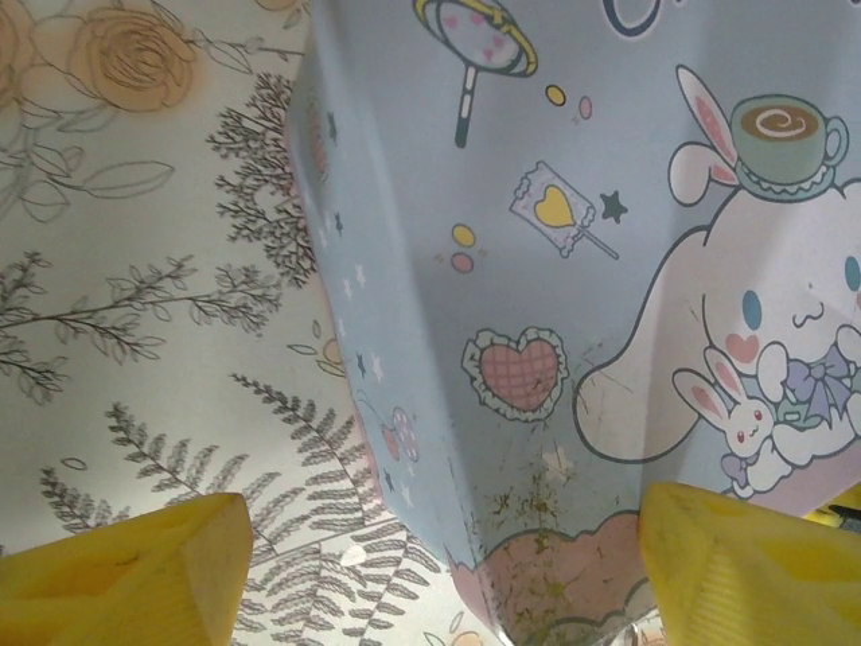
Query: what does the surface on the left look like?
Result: It's an off-white surface printed with flowers, ferns and leafy sprigs.
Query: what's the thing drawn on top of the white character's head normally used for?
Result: Drinking coffee or another hot drink
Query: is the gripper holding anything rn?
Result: Nothing is clearly gripped; the fingers are open on either side of the light blue cartoon-printed object's lower end.
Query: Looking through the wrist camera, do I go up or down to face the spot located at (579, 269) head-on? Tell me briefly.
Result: Move the hand up.
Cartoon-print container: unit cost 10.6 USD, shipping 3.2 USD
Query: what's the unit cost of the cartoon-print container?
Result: The unit cost is 10.6 USD.
